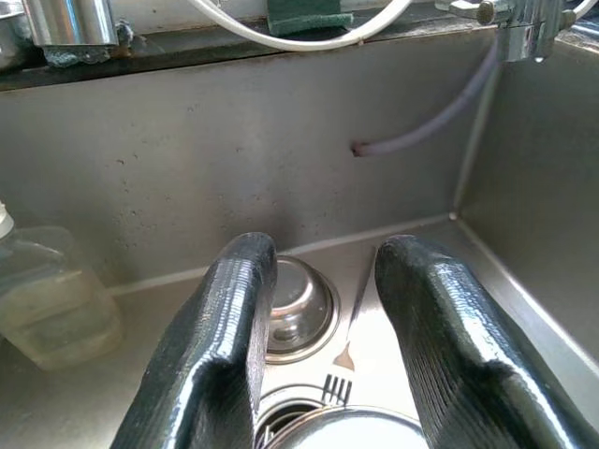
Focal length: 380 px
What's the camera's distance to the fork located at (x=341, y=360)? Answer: The depth is 34.4 cm.
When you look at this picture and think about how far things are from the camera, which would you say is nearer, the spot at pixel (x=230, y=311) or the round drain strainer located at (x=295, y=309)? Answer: That's the spot at pixel (x=230, y=311).
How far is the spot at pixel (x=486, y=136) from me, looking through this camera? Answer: Maybe 38.8 cm.
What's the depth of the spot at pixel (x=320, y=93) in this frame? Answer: 32.9 cm from the camera.
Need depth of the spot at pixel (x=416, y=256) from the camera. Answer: I'd say 7.9 cm.
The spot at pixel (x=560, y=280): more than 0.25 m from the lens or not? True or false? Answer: True.
